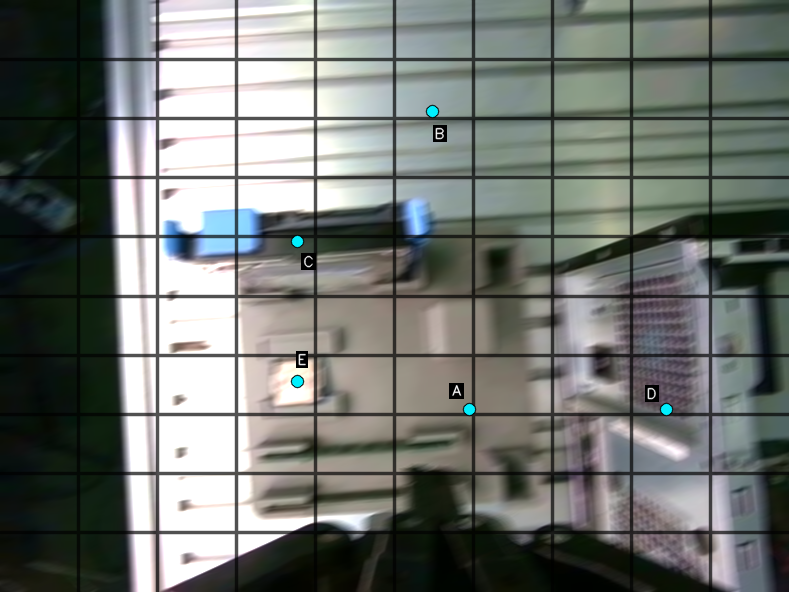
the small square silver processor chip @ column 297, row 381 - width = 0.04 metres
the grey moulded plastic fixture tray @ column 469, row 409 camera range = 0.37 metres
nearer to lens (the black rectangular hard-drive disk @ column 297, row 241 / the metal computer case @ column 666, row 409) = the black rectangular hard-drive disk
